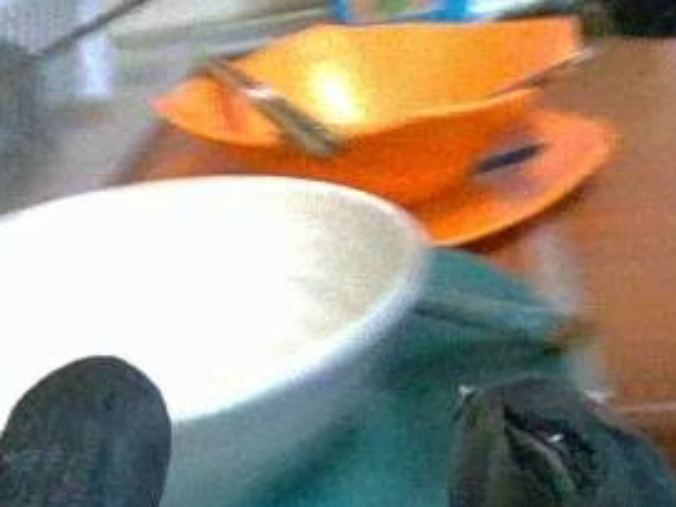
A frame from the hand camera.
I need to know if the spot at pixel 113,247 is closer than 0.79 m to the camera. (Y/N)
Y

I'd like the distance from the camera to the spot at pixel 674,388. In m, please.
0.344 m

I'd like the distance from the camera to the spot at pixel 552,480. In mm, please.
82 mm

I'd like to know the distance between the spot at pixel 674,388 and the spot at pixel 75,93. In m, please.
0.477 m

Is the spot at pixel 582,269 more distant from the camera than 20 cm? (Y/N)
Y

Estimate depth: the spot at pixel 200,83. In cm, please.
53.5 cm

